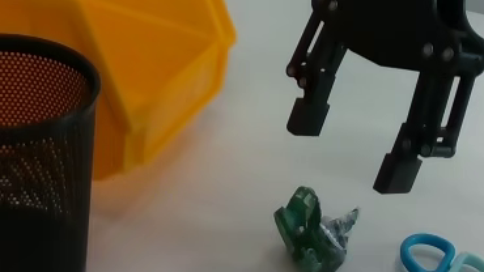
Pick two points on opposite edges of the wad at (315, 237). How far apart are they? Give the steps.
Real size: about 3.9 cm
Opposite edges: (275, 220), (345, 251)
Size in pixels = sqrt((345 - 275)^2 + (251 - 220)^2) = 77 px
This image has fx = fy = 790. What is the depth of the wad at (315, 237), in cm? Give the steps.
Depth = focal length * real size / size in pixels = 790 * 3.9 / 77 = 40.0 cm
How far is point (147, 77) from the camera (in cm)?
52.4
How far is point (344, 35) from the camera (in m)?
0.34
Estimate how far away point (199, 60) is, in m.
0.47
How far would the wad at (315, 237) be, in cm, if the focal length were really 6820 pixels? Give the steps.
Depth = focal length * real size / size in pixels = 6820 * 3.9 / 77 = 345.4 cm
